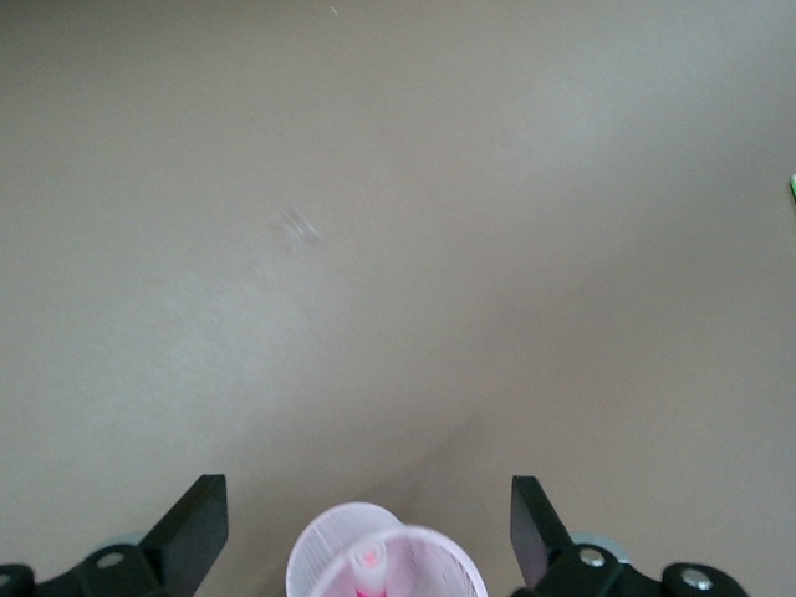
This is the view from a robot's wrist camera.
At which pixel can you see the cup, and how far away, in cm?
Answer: 430,575, 23.8 centimeters
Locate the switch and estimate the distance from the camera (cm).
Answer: No switch in view, so I can't say.
